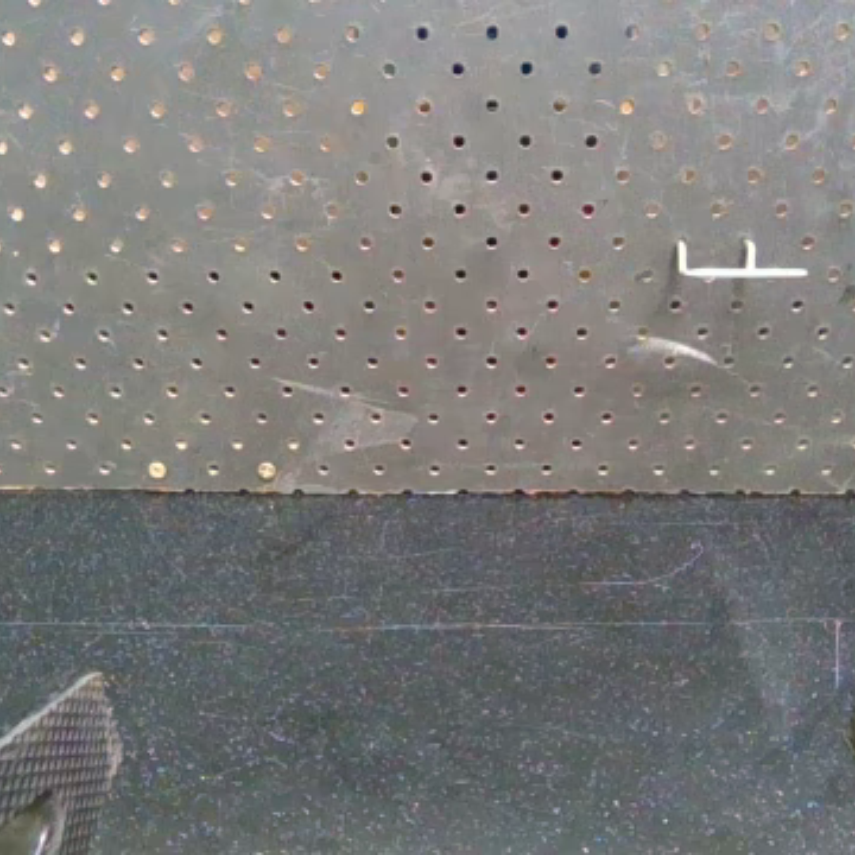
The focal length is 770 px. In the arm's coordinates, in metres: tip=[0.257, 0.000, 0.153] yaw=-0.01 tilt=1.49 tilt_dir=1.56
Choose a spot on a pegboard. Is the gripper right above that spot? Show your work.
Pegboard: pixel (174, 245)
Where the gripper would land: below the picture
Error right in the picture ≈ -0.137 m
Error up in the picture ≈ 0.242 m
Picture right, in the arm's axes = (cos(yaw), sin(yaw)) = (cos(-0.01), sin(-0.01)) = (1.000, -0.010)
Picture up, in the arm's axes = (-sin(yaw), cos(yaw)) = (0.010, 1.000)
Move = error right × picture right + error up × picture up = -0.137 × (1.000, -0.010) + 0.242 × (0.010, 1.000) = (-0.135, 0.243) m
Goal = tip + move = (0.257, 0.000) + (-0.135, 0.243) = (0.122, 0.243) m
Length of the move = √((-0.135)² + 0.243²) = 0.278 m
Lined up (within 0.02 m)? 0.278 ≥ 0.02, so no
